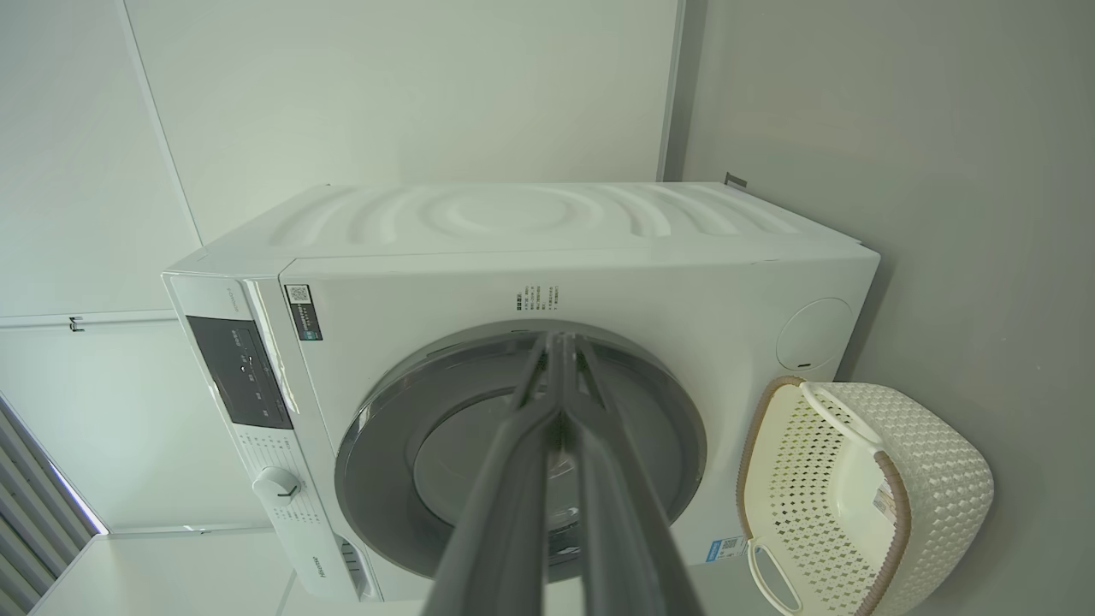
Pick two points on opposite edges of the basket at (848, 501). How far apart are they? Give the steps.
True size ≈ 28.1 cm
Opposite edges: (738, 491), (985, 514)
Size in pixels = √((985 − 738)² + (514 − 491)²) = 248 px
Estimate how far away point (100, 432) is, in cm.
104.9
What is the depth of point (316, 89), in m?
0.83
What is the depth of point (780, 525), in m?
0.60
